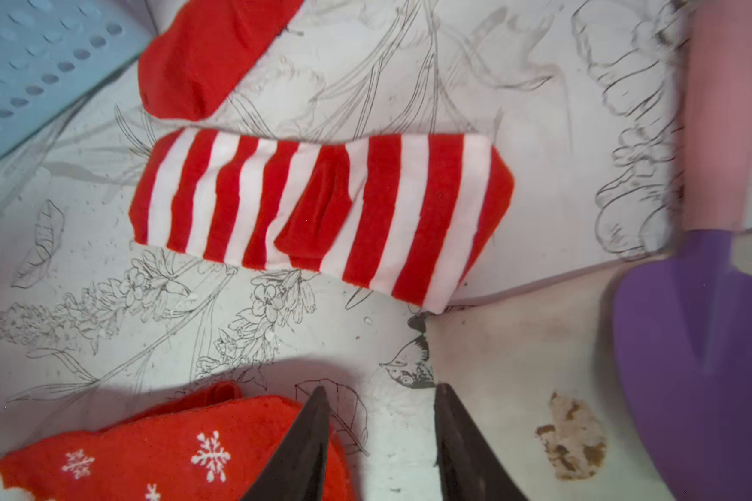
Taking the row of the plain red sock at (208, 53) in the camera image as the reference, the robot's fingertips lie below it.
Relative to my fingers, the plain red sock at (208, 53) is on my left.
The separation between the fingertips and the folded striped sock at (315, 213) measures 9 cm.
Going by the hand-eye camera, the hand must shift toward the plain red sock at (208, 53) up.
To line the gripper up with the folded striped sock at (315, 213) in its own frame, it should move 4 cm left and 3 cm up.
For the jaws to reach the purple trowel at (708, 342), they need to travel 13 cm right, 0 cm up and 2 cm forward.
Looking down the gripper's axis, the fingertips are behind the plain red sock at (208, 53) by 17 cm.
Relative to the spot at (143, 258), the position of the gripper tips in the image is lower.
